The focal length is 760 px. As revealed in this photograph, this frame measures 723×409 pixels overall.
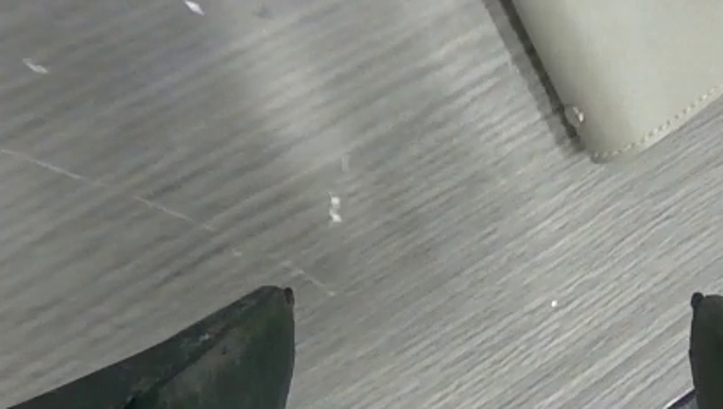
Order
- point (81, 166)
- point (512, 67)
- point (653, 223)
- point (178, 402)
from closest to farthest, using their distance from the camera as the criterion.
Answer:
point (178, 402)
point (81, 166)
point (512, 67)
point (653, 223)

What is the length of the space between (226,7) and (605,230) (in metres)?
0.121

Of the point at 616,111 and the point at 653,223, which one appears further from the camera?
the point at 653,223

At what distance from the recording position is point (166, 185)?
186 millimetres

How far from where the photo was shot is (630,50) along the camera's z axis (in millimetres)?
186

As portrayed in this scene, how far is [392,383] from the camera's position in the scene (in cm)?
21.1

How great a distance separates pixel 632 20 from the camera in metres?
0.184

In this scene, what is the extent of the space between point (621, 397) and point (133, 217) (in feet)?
0.503

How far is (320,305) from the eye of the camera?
20.1 cm

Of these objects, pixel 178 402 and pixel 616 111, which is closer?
pixel 178 402

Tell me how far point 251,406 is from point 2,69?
0.094 meters

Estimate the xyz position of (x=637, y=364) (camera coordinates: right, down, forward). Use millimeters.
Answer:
(88, 51, 232)

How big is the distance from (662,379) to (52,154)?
18.6 cm

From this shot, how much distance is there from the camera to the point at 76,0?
175mm

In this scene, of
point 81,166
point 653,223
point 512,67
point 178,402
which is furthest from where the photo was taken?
point 653,223

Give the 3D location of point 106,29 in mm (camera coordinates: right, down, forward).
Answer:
(-54, -38, 177)

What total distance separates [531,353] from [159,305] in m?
0.103

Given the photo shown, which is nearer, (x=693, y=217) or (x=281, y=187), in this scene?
(x=281, y=187)

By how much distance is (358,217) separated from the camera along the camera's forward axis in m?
0.199

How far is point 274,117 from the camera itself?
0.621 ft

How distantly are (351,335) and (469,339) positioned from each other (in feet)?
0.113

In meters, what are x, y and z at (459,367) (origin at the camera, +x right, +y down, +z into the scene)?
(0.028, 0.047, 0.215)

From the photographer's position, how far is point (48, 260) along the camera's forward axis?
183 millimetres
